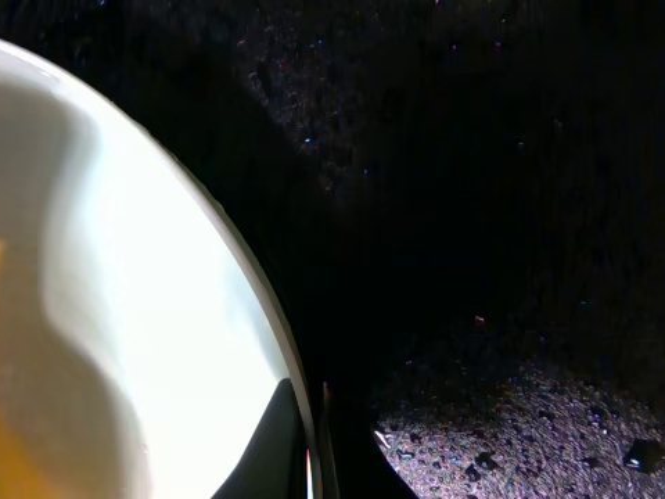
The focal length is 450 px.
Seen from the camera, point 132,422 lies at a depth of 11.9 cm.
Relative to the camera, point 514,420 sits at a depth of 9.1 cm.
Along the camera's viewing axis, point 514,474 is 9.3 cm out.
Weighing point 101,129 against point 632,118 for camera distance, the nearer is point 632,118.
